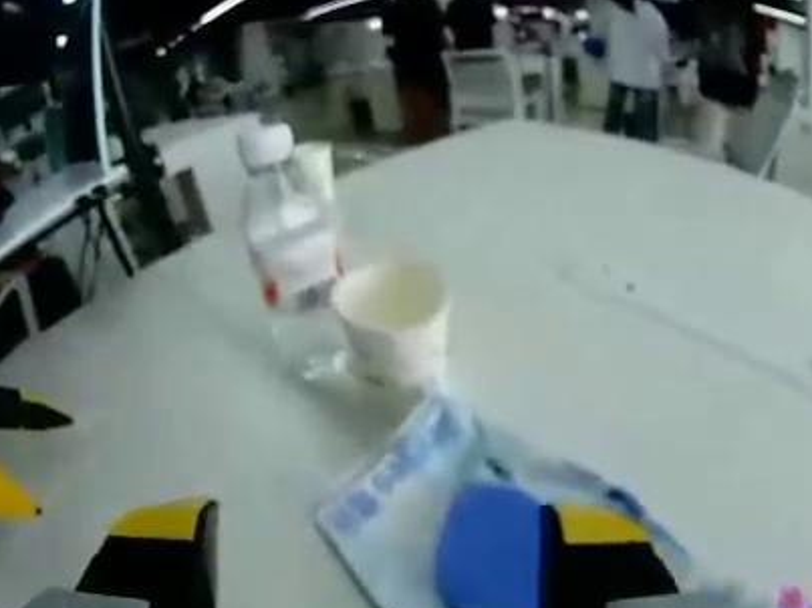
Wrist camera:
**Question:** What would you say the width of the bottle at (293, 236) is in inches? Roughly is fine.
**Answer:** Probably around 2 inches.

